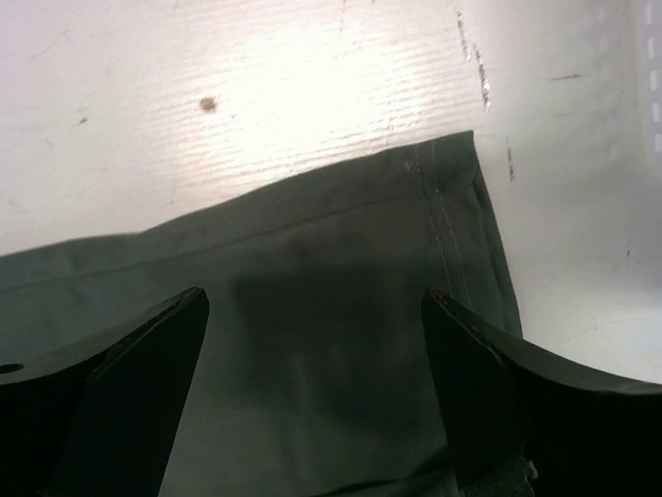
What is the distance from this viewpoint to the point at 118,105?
168mm

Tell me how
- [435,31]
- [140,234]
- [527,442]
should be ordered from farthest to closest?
[140,234] → [435,31] → [527,442]

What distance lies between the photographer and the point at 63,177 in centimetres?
17.7

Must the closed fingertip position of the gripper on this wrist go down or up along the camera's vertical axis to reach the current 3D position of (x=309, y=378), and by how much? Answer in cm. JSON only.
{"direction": "down", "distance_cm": 4.1}

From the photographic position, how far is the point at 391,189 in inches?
6.60

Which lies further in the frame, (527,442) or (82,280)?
(82,280)

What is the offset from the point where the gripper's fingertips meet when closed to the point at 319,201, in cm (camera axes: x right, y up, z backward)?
(0.1, 3.9, -2.1)

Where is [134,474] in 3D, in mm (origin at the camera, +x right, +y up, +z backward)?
(-47, -53, -96)

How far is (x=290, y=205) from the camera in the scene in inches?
6.77

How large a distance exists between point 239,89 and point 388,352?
0.426 feet

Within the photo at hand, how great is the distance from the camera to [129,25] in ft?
0.529

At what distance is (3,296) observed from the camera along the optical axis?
0.191 m

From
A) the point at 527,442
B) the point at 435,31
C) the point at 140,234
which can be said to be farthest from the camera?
the point at 140,234

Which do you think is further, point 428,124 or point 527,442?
point 428,124

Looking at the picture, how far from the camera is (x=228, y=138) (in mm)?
169

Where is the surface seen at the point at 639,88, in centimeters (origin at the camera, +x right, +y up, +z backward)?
(11.9, 6.4, -15.5)

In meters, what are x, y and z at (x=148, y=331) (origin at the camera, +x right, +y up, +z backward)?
(-0.046, -0.019, -0.102)

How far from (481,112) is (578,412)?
0.434 feet

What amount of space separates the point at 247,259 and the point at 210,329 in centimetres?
3.9

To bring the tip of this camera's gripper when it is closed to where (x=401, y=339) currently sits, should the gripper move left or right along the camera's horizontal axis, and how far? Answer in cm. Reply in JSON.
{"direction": "right", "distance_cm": 3.8}

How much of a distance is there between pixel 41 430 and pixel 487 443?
87mm

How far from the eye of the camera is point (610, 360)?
179 millimetres

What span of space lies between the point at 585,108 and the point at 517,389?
0.134 metres

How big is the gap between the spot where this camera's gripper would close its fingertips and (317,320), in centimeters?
3.6

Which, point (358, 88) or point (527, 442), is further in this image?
point (358, 88)

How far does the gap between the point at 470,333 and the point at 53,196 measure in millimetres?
183

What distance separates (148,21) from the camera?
16.0 cm
